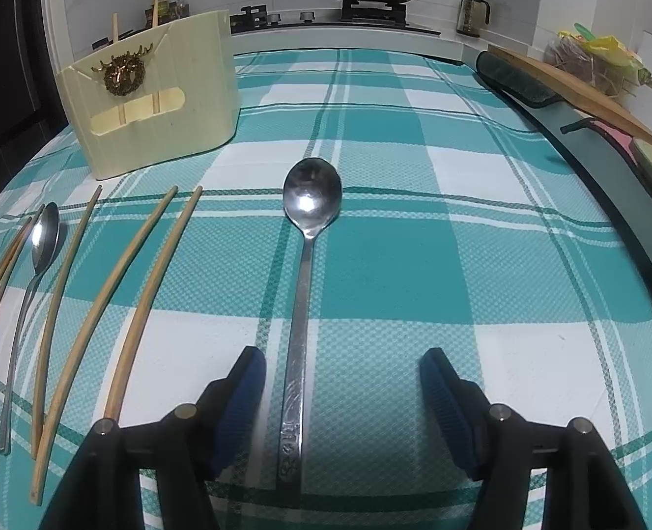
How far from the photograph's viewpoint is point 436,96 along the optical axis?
335 millimetres

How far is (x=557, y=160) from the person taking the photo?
9.46 inches

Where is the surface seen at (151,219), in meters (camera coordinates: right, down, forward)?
(-0.118, -0.031, 0.178)

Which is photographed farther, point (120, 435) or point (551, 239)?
point (551, 239)

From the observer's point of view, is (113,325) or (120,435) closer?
(120,435)

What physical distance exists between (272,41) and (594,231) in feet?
2.191

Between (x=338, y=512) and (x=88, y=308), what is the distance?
0.169 m

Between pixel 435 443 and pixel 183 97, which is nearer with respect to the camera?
pixel 435 443

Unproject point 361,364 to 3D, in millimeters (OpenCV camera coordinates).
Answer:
(14, 41, 119)

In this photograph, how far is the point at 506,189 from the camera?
197 millimetres

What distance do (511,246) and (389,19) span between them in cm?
82.8

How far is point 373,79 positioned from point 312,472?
0.452 m

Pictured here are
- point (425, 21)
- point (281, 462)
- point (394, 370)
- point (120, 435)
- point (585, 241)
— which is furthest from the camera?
point (425, 21)

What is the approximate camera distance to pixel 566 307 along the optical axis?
128mm

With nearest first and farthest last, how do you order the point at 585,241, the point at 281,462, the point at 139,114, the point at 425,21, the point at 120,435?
the point at 120,435 → the point at 281,462 → the point at 585,241 → the point at 139,114 → the point at 425,21

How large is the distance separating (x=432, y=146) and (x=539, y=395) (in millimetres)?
211

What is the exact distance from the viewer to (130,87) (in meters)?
0.173

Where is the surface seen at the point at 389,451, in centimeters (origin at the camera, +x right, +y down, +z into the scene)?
(2.3, 6.9, 9.5)

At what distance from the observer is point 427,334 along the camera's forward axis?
12.6 cm

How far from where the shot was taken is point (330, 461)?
0.094m

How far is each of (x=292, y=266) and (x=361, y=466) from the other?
9.9 cm

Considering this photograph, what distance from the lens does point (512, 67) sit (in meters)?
0.313

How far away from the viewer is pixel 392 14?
61.4 centimetres
